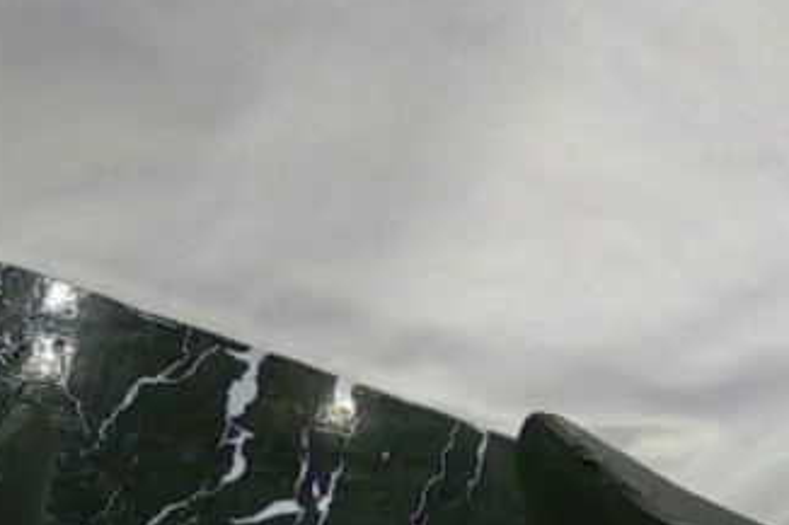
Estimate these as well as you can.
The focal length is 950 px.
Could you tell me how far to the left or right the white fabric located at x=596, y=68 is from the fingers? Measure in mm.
Right 84 mm.
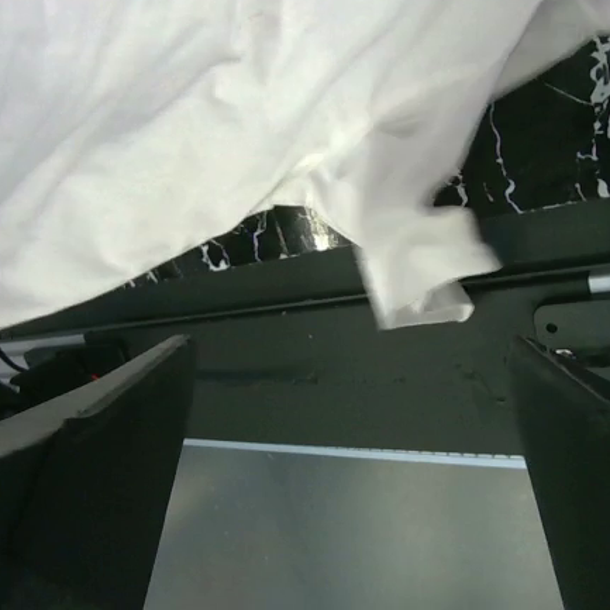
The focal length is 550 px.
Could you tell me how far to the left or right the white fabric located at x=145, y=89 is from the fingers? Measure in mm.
Left 155 mm.
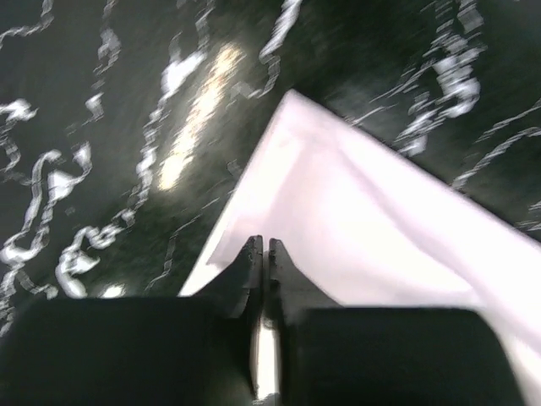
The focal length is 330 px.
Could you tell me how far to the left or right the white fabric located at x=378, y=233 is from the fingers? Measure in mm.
Right 69 mm.
